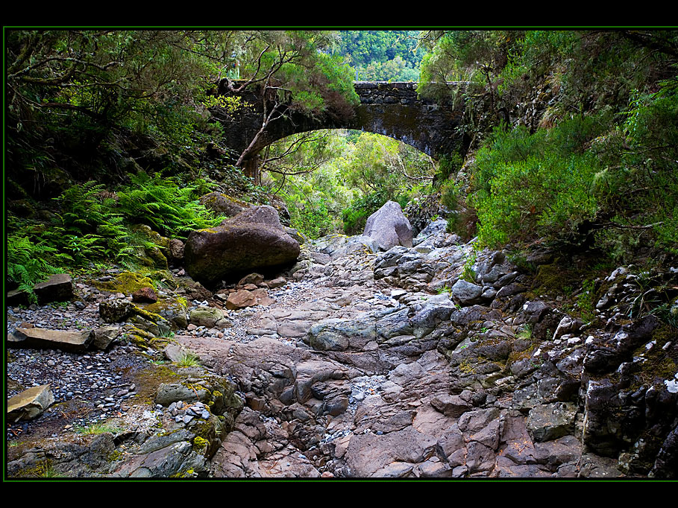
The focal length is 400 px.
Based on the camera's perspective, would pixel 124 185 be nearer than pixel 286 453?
No

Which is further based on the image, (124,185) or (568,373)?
(124,185)

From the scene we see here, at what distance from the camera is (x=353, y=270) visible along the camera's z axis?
27.8 feet

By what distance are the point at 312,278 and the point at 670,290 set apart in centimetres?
621

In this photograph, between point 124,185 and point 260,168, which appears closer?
point 124,185

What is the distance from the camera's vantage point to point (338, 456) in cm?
317

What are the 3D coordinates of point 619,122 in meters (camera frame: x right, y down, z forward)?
(3.13, -1.47, 4.39)

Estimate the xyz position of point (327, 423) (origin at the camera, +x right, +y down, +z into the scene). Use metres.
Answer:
(-0.10, 1.54, 3.61)

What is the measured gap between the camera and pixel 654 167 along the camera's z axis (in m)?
2.89

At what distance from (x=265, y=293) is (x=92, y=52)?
4.34 meters

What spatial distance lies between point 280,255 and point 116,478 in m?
5.84

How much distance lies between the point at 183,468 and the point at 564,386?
2.71m

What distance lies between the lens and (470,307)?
474 centimetres

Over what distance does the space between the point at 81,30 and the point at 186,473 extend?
5.00 metres

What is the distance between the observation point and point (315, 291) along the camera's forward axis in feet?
24.2

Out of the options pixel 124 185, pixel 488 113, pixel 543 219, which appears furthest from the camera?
pixel 488 113

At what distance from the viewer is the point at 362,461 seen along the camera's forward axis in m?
3.04

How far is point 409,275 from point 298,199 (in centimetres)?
1310

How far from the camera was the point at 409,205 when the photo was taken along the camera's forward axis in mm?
13351

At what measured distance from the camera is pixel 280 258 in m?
8.02

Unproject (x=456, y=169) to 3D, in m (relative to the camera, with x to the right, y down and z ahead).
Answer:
(3.62, -2.62, 12.24)

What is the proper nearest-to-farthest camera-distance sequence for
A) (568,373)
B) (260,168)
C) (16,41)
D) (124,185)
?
(568,373), (16,41), (124,185), (260,168)

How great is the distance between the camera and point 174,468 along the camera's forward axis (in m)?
2.44
